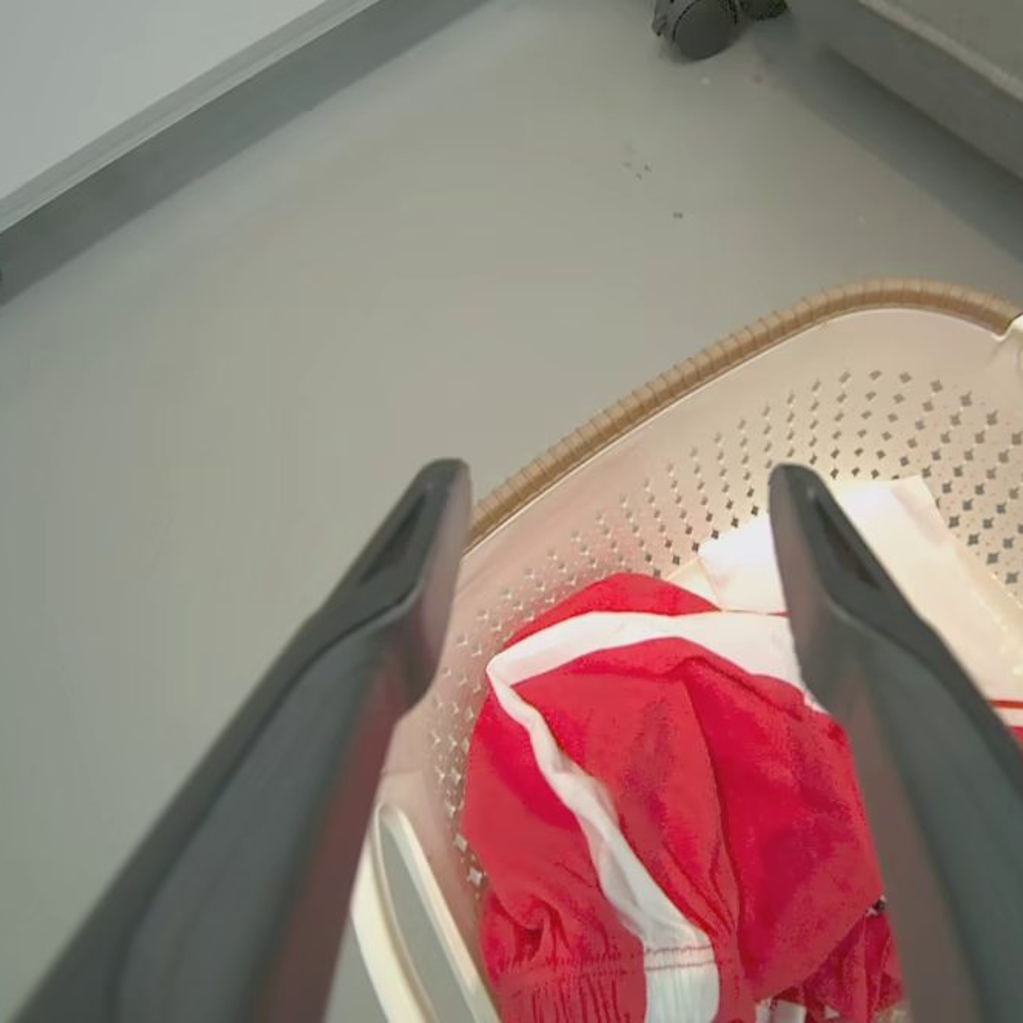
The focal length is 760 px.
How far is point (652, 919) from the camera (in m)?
0.210
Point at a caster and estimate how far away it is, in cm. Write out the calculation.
Pixel: (694, 19)
Opposite edges: (656, 9), (733, 33)
Size in the image = √((733 - 656)² + (33 - 9)²) = 81 px
True size ≈ 6.3 cm
Depth = focal length · true size / size in the image = 760 · 6.3 / 81 = 59.1 cm
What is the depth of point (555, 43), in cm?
62.8
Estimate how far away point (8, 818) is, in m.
0.413
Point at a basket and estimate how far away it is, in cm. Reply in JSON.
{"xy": [885, 385], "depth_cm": 33.0}
